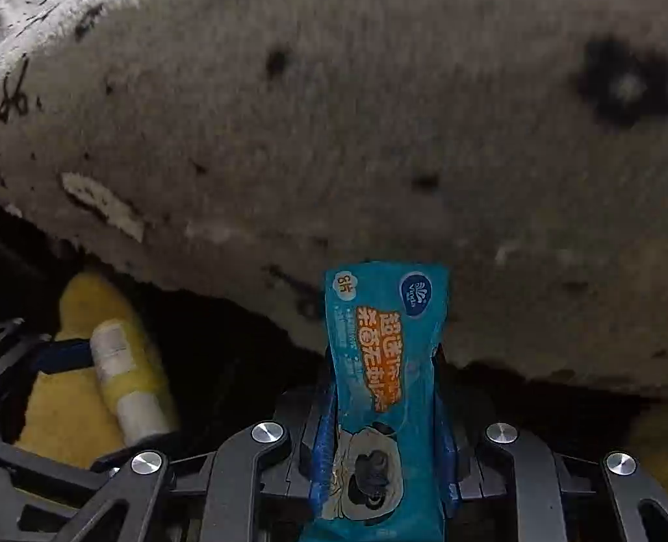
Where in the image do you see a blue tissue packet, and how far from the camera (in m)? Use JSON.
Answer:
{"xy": [381, 393], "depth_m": 0.097}

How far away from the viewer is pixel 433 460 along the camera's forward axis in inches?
3.39

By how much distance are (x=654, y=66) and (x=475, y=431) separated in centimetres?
10.0

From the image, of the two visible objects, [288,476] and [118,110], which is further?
[118,110]

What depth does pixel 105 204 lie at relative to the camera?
24.0 cm

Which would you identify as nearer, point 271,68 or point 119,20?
point 271,68

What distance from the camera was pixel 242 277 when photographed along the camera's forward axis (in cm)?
23.2

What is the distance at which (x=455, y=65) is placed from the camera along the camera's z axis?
90 millimetres

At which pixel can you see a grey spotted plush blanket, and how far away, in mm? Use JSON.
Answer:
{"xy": [446, 107], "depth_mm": 98}

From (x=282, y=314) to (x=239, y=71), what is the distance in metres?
0.157

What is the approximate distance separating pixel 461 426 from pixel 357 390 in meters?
0.028

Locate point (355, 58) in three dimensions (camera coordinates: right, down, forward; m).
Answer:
(0.005, -0.060, 0.101)

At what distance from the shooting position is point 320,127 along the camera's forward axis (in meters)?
0.120

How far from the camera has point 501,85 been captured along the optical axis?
0.287 ft

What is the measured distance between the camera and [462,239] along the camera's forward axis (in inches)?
5.10

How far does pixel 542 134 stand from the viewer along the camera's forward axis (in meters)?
0.089

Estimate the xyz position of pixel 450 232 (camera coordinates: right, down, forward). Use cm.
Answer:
(3.9, -1.3, 12.9)

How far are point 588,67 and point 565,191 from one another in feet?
0.119
